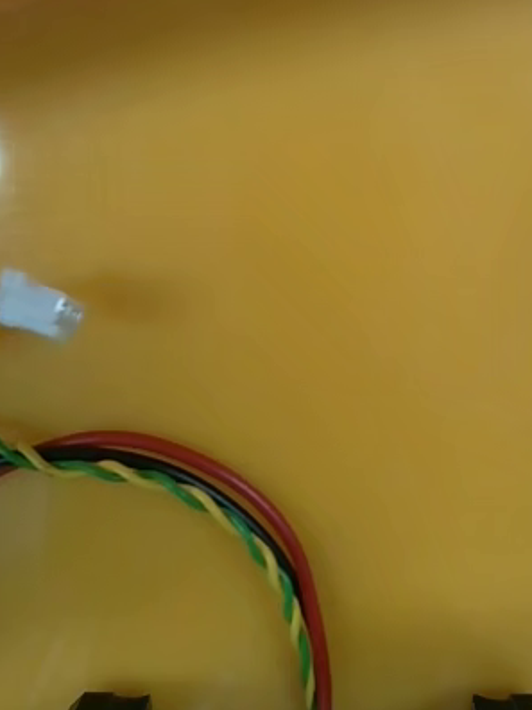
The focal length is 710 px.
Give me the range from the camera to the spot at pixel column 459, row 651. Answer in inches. 3.8
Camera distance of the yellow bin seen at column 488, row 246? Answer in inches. 3.2
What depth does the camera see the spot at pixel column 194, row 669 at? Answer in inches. 3.9
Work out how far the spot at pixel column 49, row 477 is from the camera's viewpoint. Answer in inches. 3.7
